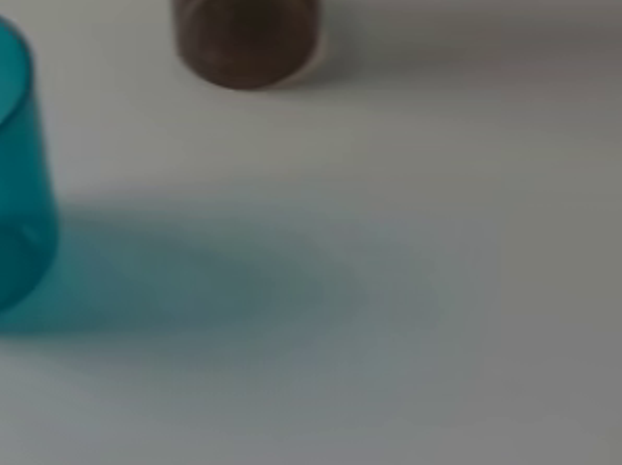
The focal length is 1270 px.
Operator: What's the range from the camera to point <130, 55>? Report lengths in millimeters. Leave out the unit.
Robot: 512
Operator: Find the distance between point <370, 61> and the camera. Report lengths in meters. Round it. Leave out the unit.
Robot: 0.51
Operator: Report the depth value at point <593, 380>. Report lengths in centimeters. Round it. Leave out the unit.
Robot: 43
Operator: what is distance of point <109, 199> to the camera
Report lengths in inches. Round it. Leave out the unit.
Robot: 18
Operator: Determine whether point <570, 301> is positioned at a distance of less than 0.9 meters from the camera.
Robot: Yes
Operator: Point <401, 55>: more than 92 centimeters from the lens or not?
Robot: No
